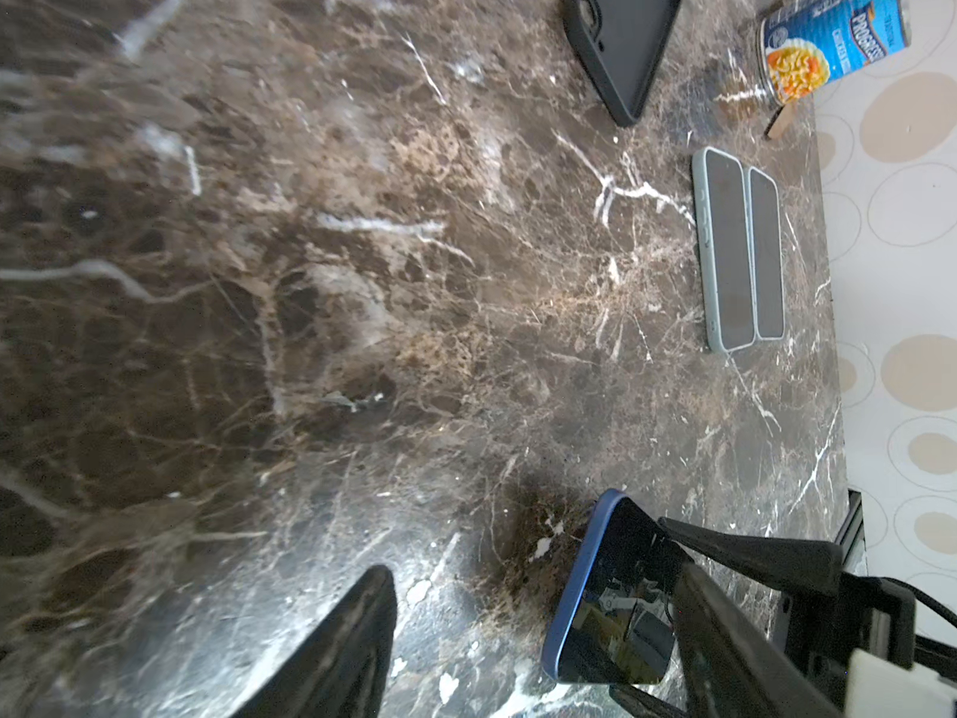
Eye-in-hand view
Please tell me the depth of the black phone case at (617, 48) as seen from the camera. Roughly is fine. Around 246 mm.
How far apart sideways are the gripper tips and the black phone case at (617, 48), and in what direction? Roughly is fine. I'd say 55 mm right.
Tell me whether the hand should shift up or down, as the wrist camera sees it, to point at the black phone case at (617, 48). Shift up.
